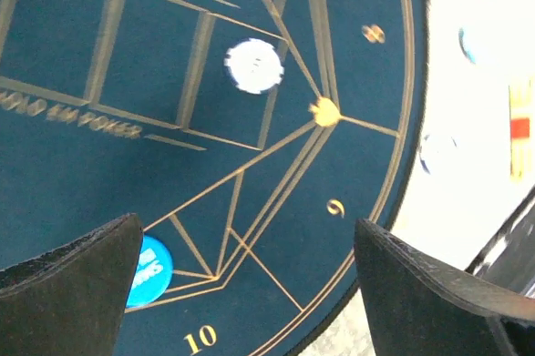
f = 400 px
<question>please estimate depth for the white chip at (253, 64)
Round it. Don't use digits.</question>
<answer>thirty centimetres</answer>
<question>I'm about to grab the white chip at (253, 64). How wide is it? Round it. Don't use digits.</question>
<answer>four centimetres</answer>
